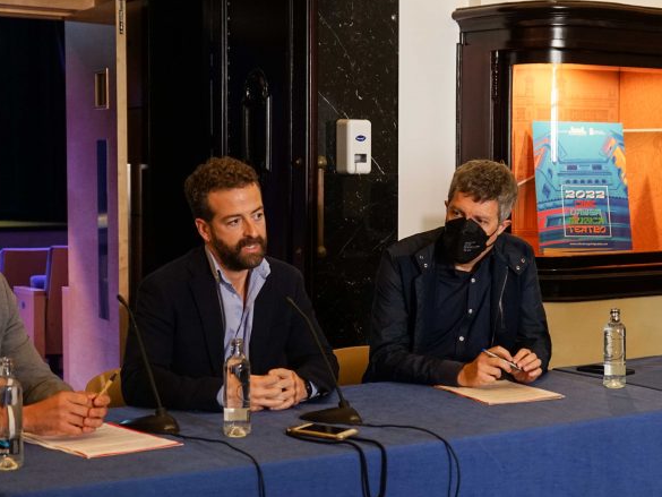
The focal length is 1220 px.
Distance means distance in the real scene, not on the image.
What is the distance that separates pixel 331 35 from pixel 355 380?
67.6 inches

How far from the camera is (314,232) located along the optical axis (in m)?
5.27

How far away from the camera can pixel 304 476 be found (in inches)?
107

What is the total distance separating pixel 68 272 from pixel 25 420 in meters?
5.37

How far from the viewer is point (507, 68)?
5.70 m

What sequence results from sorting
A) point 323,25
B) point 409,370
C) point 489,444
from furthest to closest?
point 323,25, point 409,370, point 489,444

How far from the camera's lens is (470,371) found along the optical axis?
360 centimetres

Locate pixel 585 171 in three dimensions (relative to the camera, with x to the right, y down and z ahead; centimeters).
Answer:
(126, -38, 600)

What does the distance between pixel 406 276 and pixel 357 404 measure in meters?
0.71

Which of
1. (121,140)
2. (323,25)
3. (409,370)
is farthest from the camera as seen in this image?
(121,140)

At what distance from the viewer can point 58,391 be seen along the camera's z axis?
3333mm

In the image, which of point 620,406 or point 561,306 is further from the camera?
point 561,306

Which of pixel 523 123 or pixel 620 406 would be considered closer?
pixel 620 406

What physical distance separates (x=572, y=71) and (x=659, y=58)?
49cm

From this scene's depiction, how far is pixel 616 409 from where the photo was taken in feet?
10.9

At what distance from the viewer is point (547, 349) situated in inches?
162

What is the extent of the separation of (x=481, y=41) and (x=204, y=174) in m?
2.48

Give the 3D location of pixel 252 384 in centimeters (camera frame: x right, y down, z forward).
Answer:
(-21, 36, 324)

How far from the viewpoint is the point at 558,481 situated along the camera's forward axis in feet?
10.2

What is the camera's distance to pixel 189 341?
3.57m

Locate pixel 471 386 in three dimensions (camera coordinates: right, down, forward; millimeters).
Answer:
(415, 409, 3601)

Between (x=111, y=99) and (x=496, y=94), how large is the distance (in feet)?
6.69

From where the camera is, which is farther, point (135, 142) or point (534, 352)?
point (135, 142)
